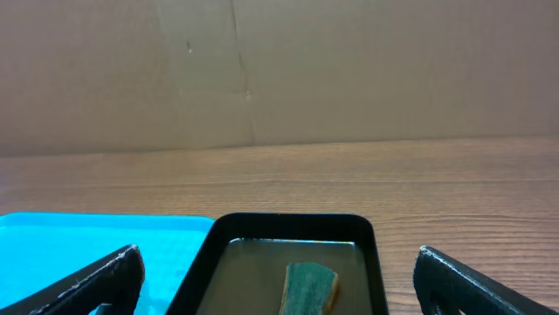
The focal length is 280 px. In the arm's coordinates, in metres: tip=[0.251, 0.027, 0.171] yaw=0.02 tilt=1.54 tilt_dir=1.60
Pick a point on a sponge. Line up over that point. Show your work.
Sponge: at (311, 280)
Going straight down, the gripper lands: below the picture
Offset right in the picture ≈ 0.016 m
Offset up in the picture ≈ 0.121 m
Picture right, in the arm's axes = (cos(yaw), sin(yaw)) = (cos(0.02), sin(0.02)) = (1.000, 0.020)
Picture up, in the arm's axes = (-sin(yaw), cos(yaw)) = (-0.020, 1.000)
Move = offset right × picture right + offset up × picture up = 0.016 × (1.000, 0.020) + 0.121 × (-0.020, 1.000) = (0.014, 0.121) m
Goal = tip + move = (0.251, 0.027) + (0.014, 0.121) = (0.265, 0.148) m
Length of the move = √(0.014² + 0.121²) = 0.122 m
Lined up before the move (within 0.02 m)? 0.122 ≥ 0.02, so no
